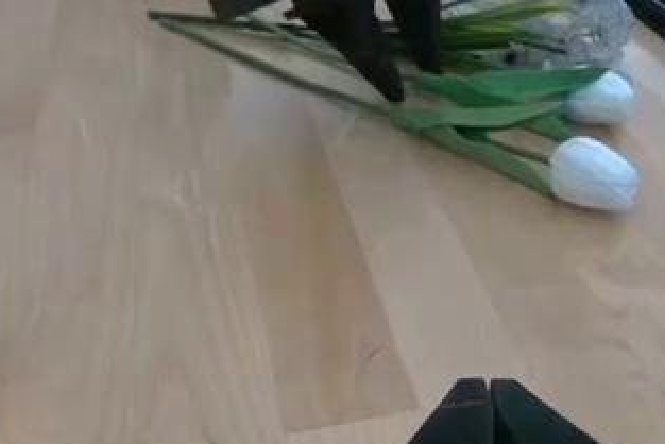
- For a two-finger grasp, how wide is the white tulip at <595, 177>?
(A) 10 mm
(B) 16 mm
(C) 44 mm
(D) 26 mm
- (C)
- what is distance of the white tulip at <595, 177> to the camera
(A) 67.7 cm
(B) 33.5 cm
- (B)
